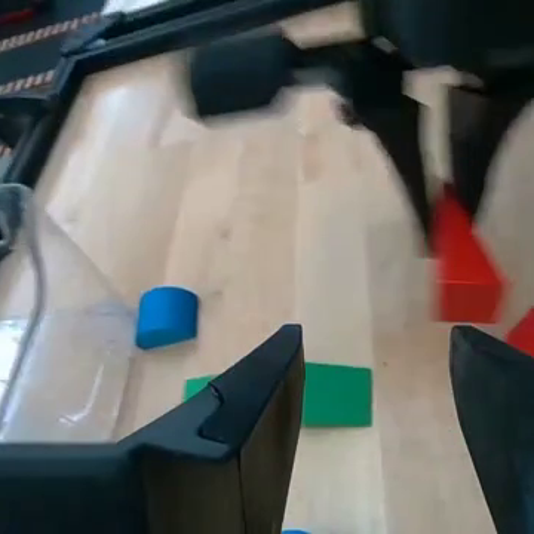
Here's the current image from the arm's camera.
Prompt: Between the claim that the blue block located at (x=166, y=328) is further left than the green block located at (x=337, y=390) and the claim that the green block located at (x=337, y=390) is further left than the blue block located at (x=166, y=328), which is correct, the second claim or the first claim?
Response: the first claim

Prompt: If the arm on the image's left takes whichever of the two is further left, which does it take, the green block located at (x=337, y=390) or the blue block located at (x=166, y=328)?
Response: the blue block

